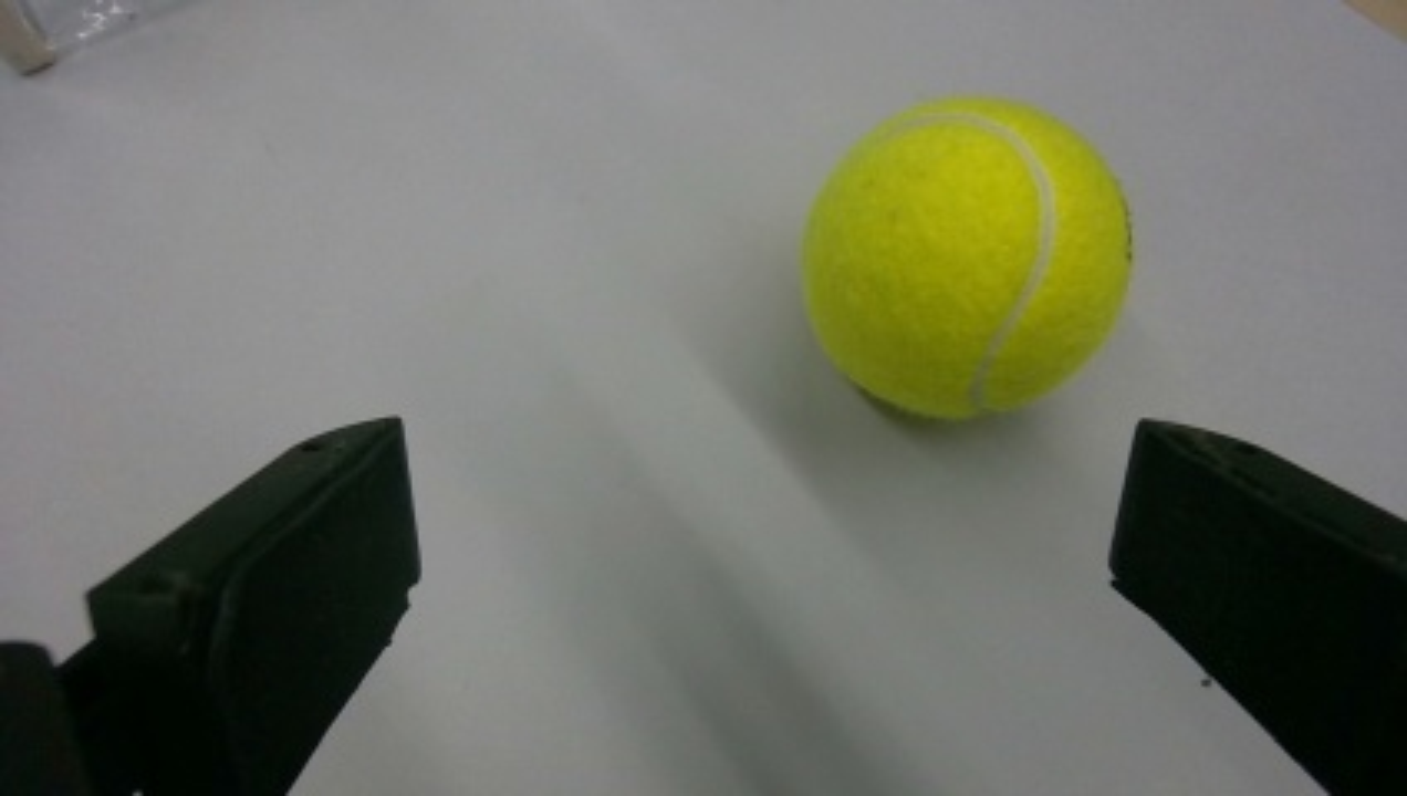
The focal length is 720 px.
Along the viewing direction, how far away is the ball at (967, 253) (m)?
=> 0.125 m
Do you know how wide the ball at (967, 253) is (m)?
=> 0.061 m
